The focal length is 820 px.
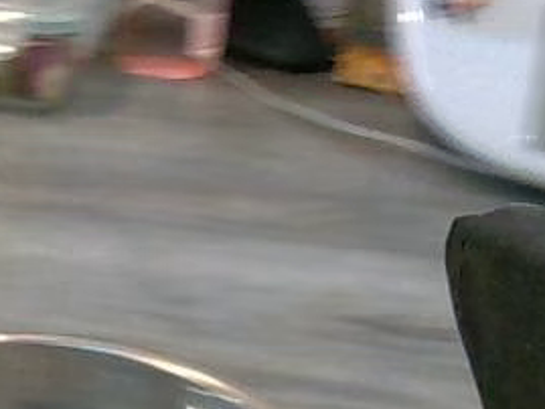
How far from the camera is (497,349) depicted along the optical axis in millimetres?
97

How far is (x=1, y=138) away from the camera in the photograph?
436 millimetres

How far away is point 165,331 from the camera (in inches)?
11.81

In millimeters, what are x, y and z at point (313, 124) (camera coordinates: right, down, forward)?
(23, -50, 521)

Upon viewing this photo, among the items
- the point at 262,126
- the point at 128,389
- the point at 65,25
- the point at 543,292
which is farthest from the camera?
the point at 262,126

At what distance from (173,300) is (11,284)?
0.064 metres

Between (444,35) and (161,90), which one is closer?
(444,35)

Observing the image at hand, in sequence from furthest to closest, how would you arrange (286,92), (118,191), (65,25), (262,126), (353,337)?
(286,92) → (262,126) → (65,25) → (118,191) → (353,337)

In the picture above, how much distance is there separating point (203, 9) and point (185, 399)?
393 mm

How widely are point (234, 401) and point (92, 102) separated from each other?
0.321 metres

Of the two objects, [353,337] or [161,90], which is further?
[161,90]

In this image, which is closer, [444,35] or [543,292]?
[543,292]

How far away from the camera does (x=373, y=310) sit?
33.8 cm

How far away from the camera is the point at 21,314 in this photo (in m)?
0.294

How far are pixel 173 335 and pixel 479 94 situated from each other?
0.234 meters

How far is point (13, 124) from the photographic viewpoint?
0.455m

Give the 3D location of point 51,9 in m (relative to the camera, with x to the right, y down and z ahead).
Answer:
(-0.129, -0.114, 0.463)

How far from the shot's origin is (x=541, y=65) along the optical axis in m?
0.454

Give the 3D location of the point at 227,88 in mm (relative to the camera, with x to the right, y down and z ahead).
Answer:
(-32, -80, 564)

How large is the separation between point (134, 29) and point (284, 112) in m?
0.123

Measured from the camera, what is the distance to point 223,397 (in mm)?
227

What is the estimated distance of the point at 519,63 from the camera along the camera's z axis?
1.491 feet
